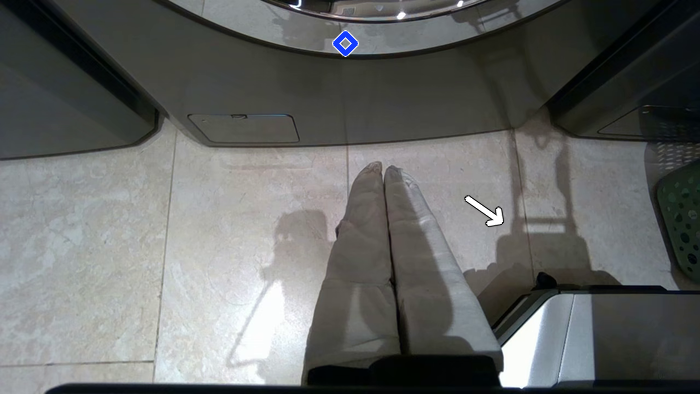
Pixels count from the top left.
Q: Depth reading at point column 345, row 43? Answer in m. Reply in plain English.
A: Point column 345, row 43 has a depth from the camera of 0.387 meters.
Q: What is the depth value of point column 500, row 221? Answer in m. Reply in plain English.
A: The distance from the camera to point column 500, row 221 is 0.674 meters.
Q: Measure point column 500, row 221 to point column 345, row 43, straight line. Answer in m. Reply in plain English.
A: The direct distance between point column 500, row 221 and point column 345, row 43 works out to 0.458 meters.
